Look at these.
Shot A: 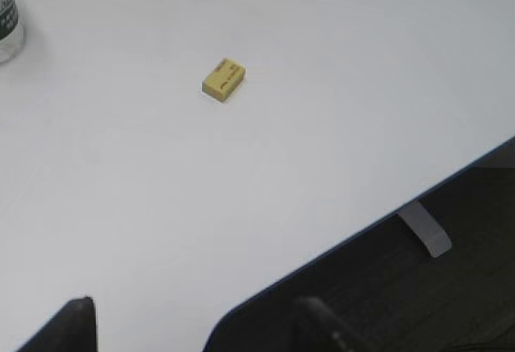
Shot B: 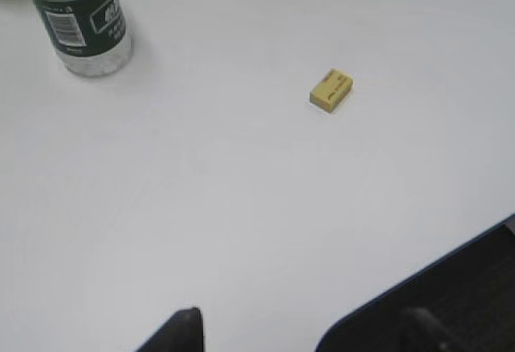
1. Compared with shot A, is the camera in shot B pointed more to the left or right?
Left
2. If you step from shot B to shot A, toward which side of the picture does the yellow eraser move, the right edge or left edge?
Left edge
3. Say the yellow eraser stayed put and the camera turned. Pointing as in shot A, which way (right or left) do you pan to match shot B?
Left
